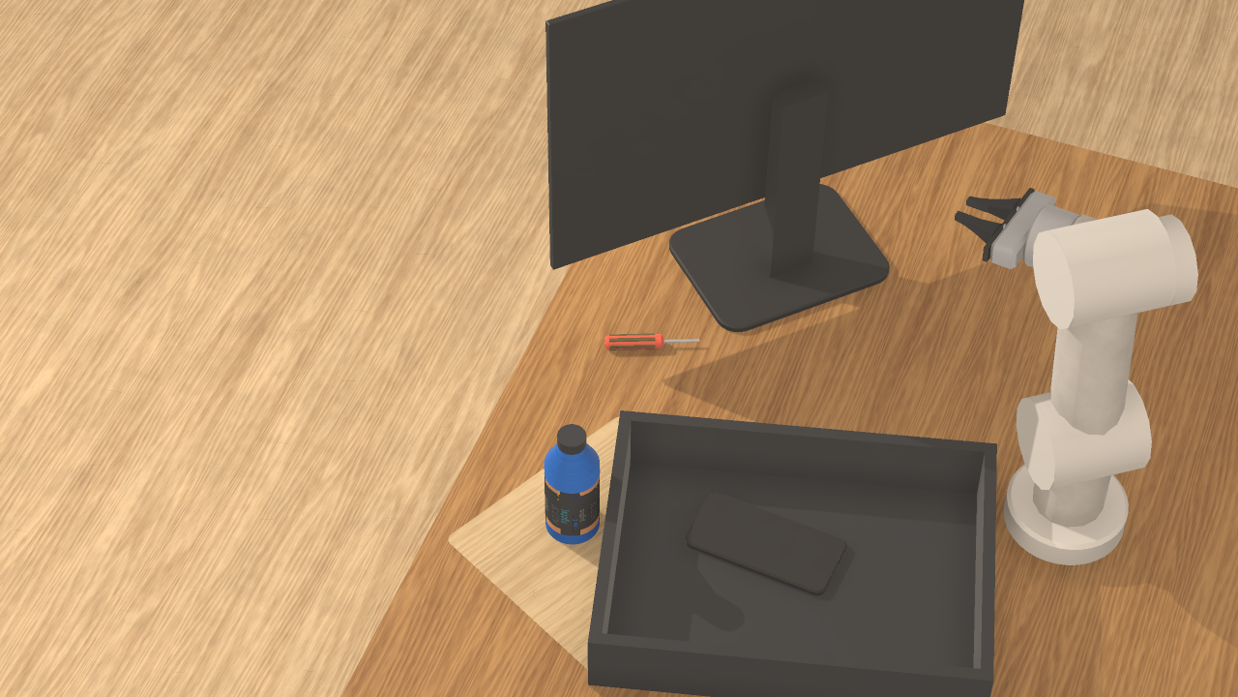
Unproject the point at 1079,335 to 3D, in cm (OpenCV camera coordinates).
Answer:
(44.9, -1.3, 248.5)

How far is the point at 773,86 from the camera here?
2.74 meters

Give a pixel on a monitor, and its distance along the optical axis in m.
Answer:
(755, 130), 2.780 m

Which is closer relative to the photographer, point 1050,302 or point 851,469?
point 1050,302

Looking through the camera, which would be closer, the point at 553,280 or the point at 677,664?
the point at 677,664

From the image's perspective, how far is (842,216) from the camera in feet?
9.85

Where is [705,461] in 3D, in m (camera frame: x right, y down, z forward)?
(0.093, 0.121, 2.748)

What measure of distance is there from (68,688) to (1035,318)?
1458 mm

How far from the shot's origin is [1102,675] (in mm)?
2592

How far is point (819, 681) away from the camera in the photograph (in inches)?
99.58

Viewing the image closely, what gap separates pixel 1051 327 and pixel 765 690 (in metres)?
0.61

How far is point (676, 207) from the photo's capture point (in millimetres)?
2813

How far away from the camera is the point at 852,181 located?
10.016 feet

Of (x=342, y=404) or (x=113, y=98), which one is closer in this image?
(x=342, y=404)

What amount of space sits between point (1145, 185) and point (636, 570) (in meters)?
0.84

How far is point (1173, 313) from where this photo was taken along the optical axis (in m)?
2.92

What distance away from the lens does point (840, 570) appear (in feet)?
8.77

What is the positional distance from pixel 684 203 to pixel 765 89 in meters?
0.16
